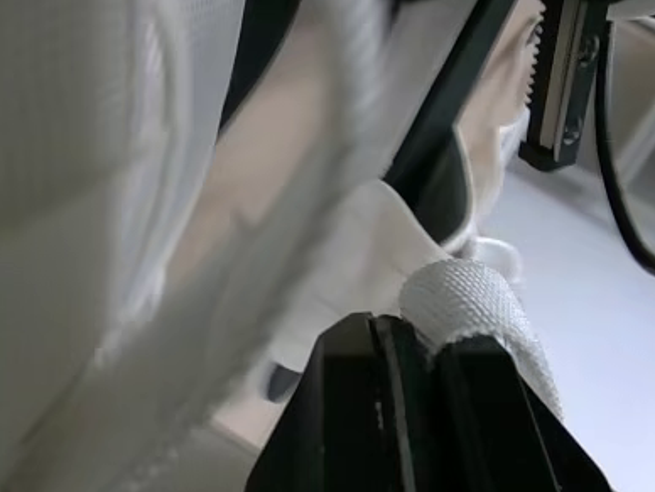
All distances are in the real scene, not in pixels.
Now find how far pixel x=282, y=433 is from pixel x=498, y=286. -> 3.9 cm
Report the depth value at the white strap near x=475, y=313. -> 8.4 cm
Work out how far pixel x=498, y=286 is from the camera's viewpoint. -> 9.2 cm
Distance of pixel x=530, y=349 from the lens? -> 8.7 cm
Camera-to-pixel x=375, y=435 range? -> 6.3 cm
How far is pixel x=497, y=352 from where the picture was taken? -> 7.5 cm
